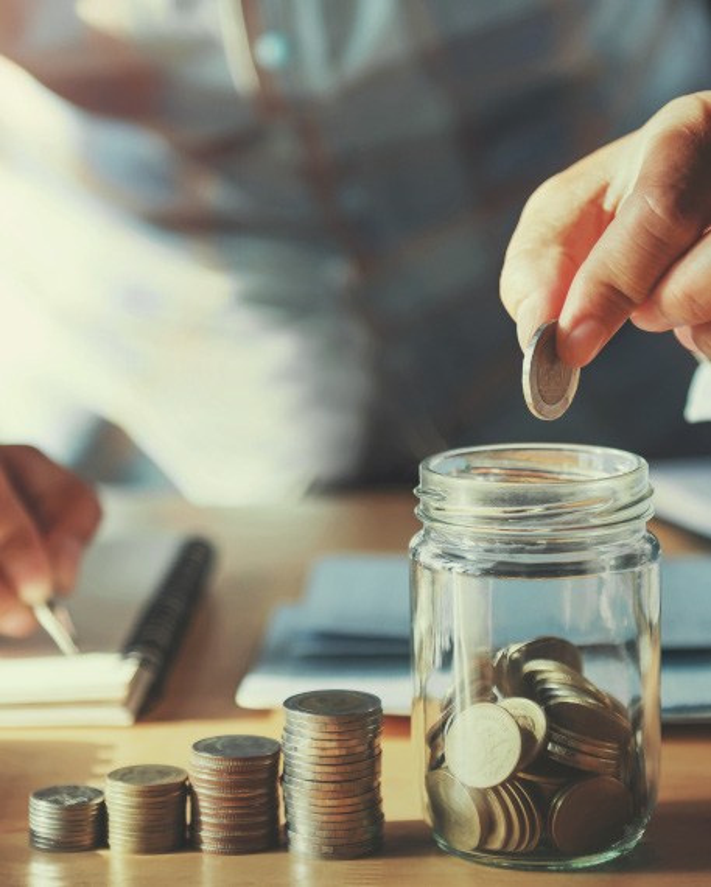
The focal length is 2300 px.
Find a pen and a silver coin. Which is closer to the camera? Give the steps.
Pen: at (56, 624), depth ~ 79.5 cm
Silver coin: at (546, 375), depth ~ 64.7 cm
Comparison: 64.7 < 79.5
Closer: silver coin
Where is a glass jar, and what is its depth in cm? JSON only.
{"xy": [535, 652], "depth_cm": 60.5}
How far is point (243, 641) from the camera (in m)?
0.820
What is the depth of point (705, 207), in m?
0.668
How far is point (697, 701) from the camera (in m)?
0.688
